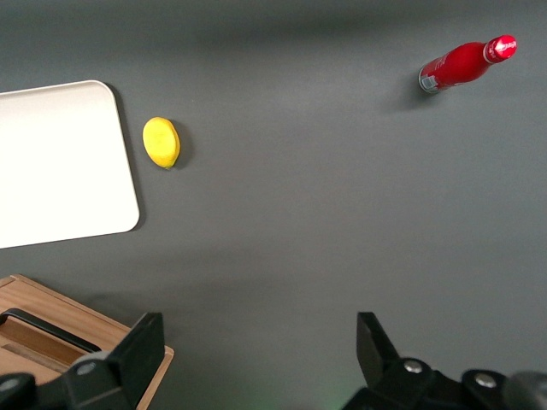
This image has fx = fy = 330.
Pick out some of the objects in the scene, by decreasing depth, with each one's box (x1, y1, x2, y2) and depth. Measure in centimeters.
1. white tray: [0, 80, 139, 248]; 59.3 cm
2. yellow lemon: [143, 117, 180, 169]; 54.4 cm
3. wooden box: [0, 275, 174, 410]; 49.3 cm
4. red bottle: [419, 35, 517, 93]; 44.1 cm

